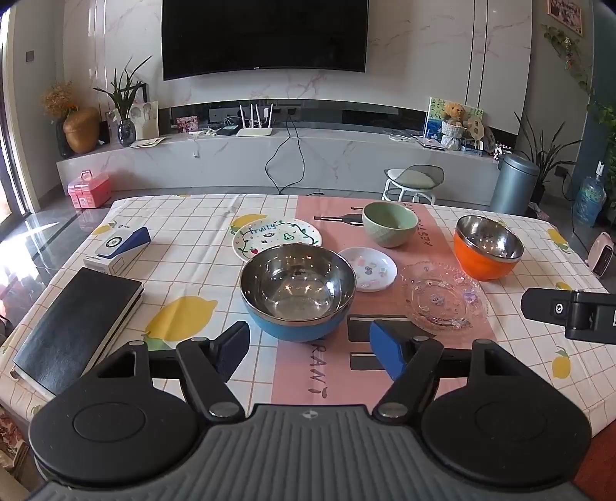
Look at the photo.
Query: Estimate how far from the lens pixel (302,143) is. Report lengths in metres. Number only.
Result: 1.45
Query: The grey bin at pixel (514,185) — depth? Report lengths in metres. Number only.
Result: 1.27
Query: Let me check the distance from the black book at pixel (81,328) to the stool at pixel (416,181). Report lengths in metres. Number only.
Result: 1.34
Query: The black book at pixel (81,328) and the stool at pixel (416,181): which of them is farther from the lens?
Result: stool
